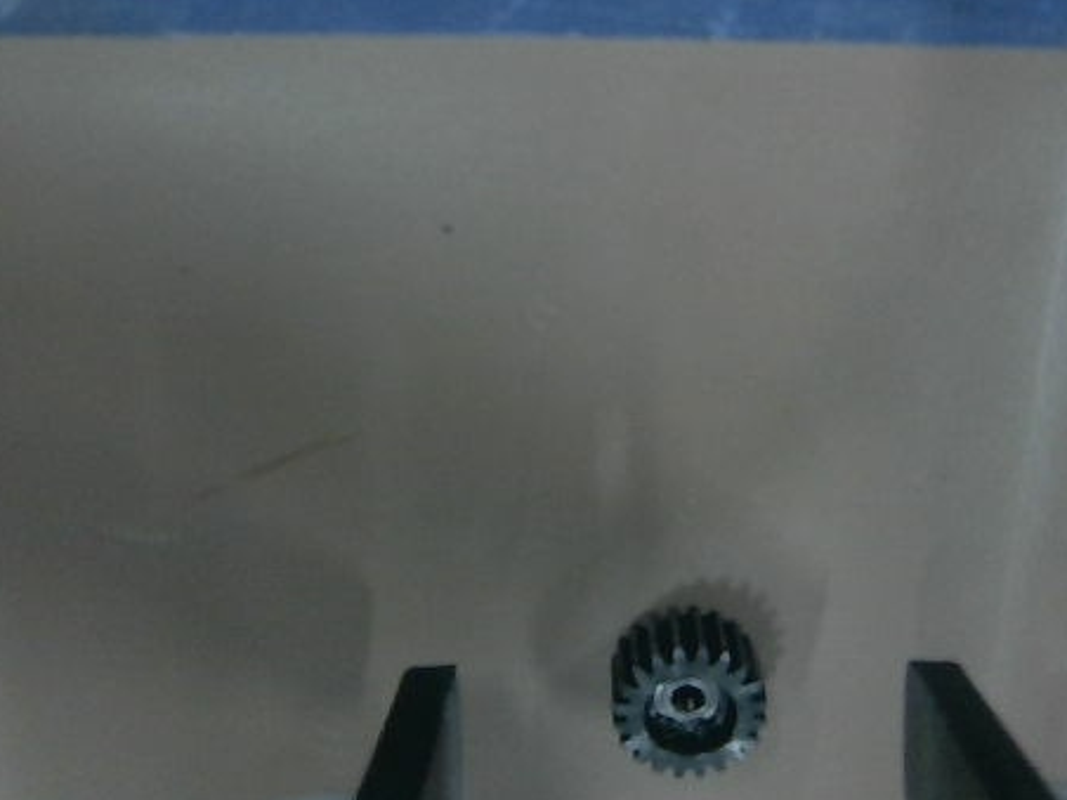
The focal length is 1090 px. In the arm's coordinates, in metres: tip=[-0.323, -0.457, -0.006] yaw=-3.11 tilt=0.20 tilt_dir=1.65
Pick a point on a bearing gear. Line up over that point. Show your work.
Bearing gear: at (688, 699)
Going straight down, the gripper lands at: (678, 714)
Error right in the picture ≈ 0.001 m
Error up in the picture ≈ 0.002 m
Picture right, in the arm's axes = (cos(yaw), sin(yaw)) = (cos(-3.11), sin(-3.11)) = (-1.000, -0.032)
Picture up, in the arm's axes = (-sin(yaw), cos(yaw)) = (0.032, -1.000)
Move = error right × picture right + error up × picture up = 0.001 × (-1.000, -0.032) + 0.002 × (0.032, -1.000) = (-0.001, -0.002) m
New position = tip + move = (-0.323, -0.457) + (-0.001, -0.002) = (-0.324, -0.459) m
Distance to move = √((-0.001)² + (-0.002)²) = 0.002 m
Lined up before the move (within 0.02 m)? 0.002 < 0.02, so yes
